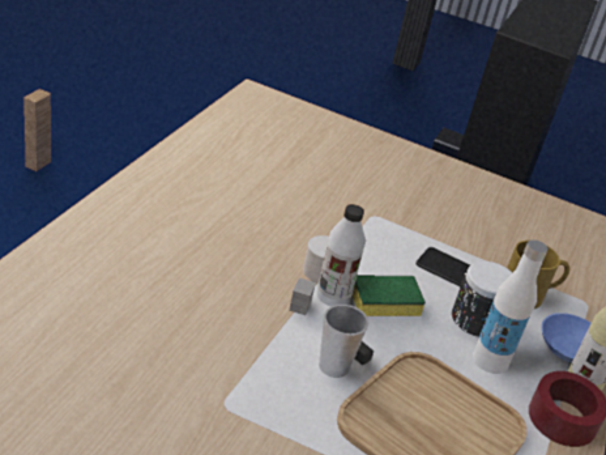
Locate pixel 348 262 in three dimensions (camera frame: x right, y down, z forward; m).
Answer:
(0.070, 0.054, 1.327)

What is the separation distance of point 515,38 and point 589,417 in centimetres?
138.4

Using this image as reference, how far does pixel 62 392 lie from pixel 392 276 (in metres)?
0.547

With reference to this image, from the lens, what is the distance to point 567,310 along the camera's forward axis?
147.6cm

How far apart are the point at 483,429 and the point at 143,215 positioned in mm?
677

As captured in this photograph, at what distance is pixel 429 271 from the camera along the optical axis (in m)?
1.496

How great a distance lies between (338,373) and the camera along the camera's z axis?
48.97 inches

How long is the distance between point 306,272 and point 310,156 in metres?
0.390

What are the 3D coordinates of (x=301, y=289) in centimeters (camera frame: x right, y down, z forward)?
(-0.2, 9.6, 133.7)

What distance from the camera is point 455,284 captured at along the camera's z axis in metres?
1.479

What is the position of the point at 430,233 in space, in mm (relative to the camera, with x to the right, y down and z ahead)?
(239, 11, 1601)

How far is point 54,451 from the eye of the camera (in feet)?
3.528

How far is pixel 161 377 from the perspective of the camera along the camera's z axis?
120.1cm

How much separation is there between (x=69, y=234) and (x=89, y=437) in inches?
16.48

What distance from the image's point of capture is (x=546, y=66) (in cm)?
231.4

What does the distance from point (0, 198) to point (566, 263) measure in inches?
64.19

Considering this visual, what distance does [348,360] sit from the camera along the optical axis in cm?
122.8

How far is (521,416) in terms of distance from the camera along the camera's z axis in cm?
122.8
